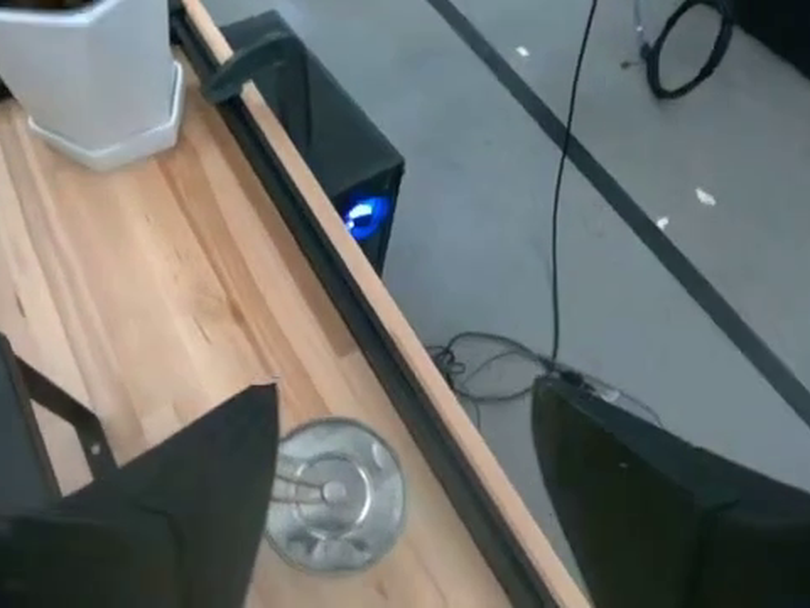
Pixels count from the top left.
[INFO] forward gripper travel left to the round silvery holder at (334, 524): 12.3 cm
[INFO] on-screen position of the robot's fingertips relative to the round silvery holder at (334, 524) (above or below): above
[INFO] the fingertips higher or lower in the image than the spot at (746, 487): higher
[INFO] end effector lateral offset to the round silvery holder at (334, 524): 2.1 cm to the left
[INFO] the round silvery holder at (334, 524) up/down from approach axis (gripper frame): 14.2 cm down
